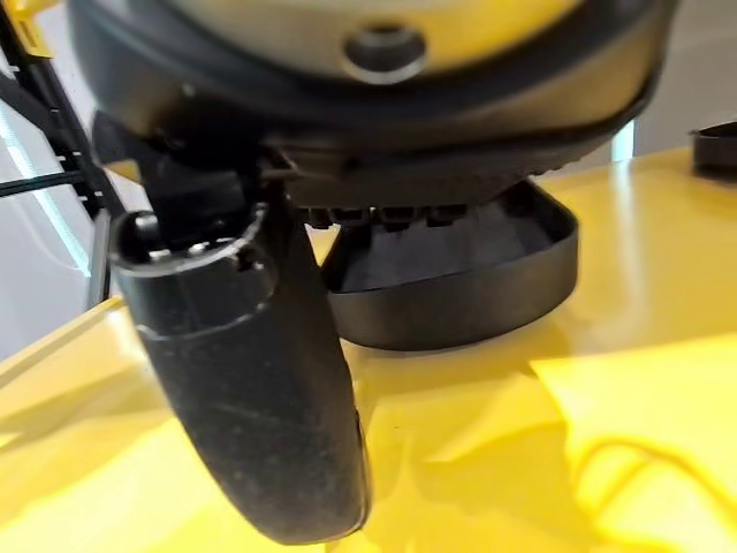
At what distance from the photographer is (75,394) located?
0.808 feet

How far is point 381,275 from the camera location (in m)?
0.221

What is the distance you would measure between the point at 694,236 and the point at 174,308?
28.1cm

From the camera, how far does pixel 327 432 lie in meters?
0.063

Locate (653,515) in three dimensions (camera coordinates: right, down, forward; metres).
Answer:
(0.079, 0.063, 0.094)

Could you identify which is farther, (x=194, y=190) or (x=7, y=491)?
(x=7, y=491)

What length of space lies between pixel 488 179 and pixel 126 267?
6.4 cm

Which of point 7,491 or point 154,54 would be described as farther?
point 7,491

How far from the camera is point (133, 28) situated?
42 mm

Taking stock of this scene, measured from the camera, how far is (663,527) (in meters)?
0.091

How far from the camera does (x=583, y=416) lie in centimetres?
12.5

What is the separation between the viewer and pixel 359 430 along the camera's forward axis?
7.6 centimetres

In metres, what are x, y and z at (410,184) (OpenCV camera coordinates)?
(0.008, -0.020, 0.068)

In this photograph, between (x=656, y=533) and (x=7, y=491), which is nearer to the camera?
(x=656, y=533)

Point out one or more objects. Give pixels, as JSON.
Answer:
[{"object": "black tray", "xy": [461, 282]}]

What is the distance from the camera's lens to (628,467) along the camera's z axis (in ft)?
0.352

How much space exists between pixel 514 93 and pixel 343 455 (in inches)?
2.65
